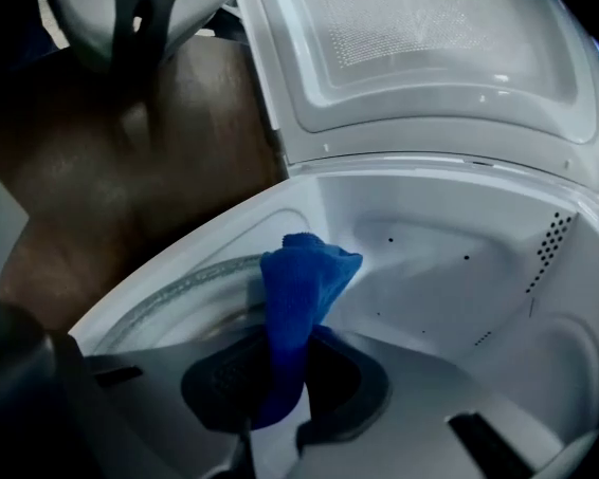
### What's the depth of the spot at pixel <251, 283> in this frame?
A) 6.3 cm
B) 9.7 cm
B

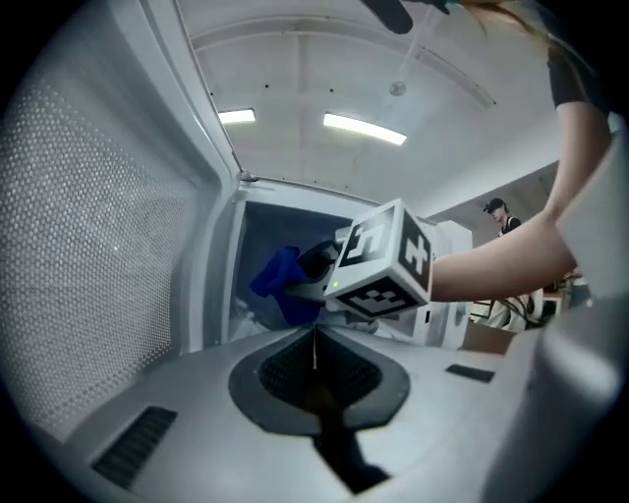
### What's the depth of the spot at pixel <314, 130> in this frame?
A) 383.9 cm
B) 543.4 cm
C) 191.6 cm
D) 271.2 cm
D

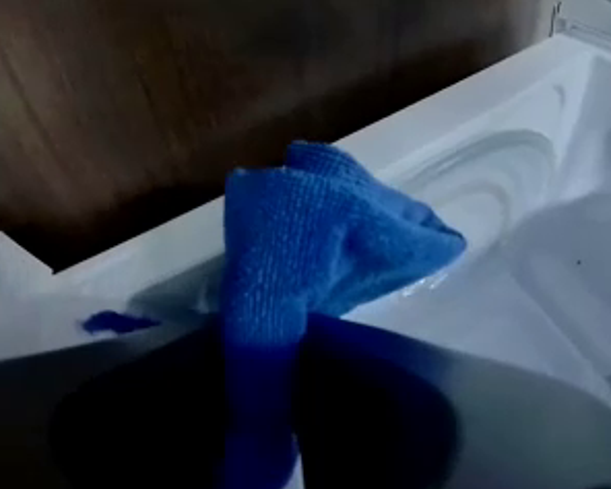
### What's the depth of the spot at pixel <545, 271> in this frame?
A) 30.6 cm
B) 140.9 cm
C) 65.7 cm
A

